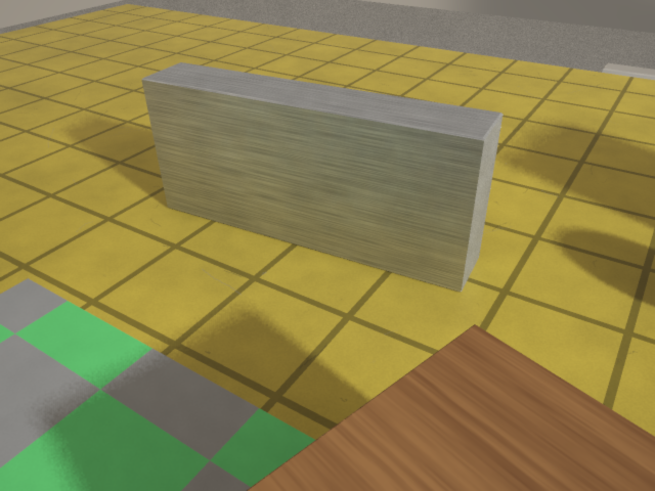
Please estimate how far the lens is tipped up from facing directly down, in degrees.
approx. 56°
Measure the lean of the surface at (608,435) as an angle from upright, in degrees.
approx. 90°
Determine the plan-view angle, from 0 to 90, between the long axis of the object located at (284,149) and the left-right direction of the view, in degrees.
approx. 28°
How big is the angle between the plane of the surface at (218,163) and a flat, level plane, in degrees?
approx. 90°
